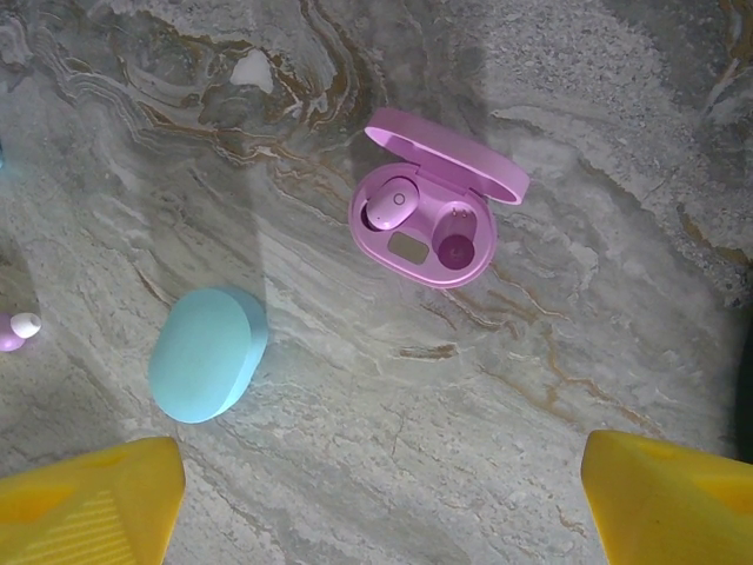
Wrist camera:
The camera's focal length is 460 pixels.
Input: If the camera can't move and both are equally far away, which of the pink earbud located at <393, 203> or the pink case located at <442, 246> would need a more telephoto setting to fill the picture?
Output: The pink earbud.
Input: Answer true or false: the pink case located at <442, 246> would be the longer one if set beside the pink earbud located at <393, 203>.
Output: True.
